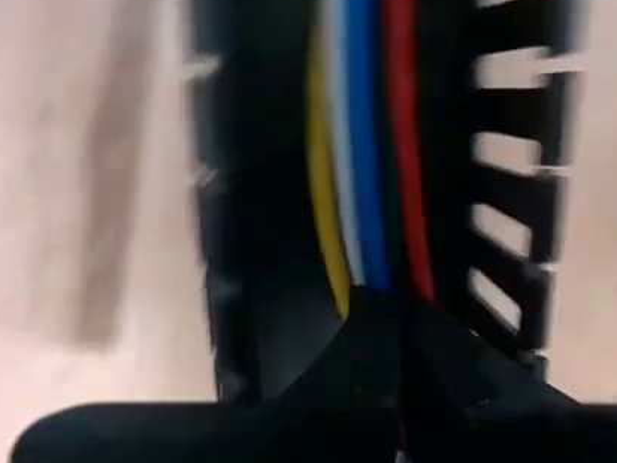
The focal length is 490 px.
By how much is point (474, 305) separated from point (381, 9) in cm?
6.6

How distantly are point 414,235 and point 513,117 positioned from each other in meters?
0.033

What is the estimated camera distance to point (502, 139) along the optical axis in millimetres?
103

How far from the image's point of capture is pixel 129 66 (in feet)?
0.330

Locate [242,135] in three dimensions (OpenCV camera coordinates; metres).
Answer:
(-0.013, -0.020, 0.101)

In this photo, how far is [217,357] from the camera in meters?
0.115

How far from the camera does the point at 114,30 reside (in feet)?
0.324

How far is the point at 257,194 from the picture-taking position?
104 mm

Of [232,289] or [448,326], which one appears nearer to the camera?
[448,326]

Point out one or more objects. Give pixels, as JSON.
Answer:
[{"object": "cables", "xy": [365, 178]}]

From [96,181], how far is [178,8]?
0.130 ft

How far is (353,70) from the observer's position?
0.091m

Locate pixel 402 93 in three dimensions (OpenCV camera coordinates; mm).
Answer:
(18, -27, 92)

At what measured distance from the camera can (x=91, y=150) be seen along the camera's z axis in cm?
10.5

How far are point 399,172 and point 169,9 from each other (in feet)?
0.183

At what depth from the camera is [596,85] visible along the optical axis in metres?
0.104
